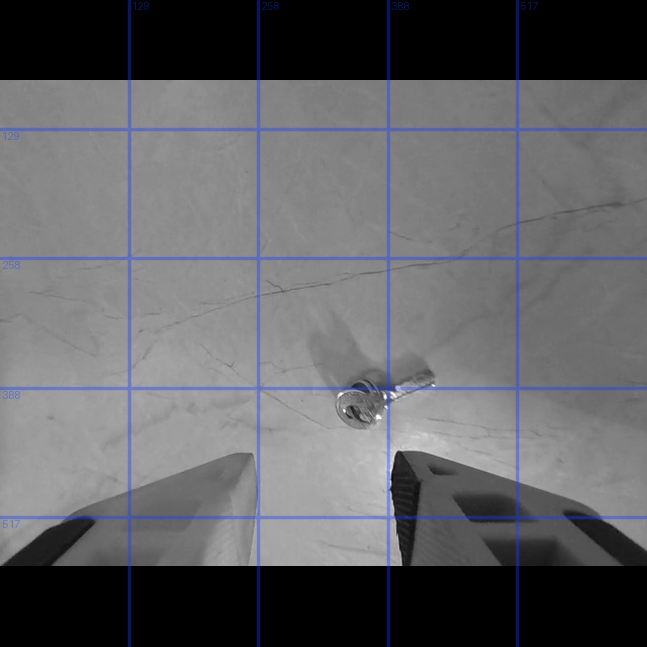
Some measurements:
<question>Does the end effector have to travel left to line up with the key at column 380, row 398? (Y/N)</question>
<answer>N.</answer>
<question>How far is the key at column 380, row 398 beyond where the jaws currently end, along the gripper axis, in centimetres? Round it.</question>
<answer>Roughly 4cm.</answer>
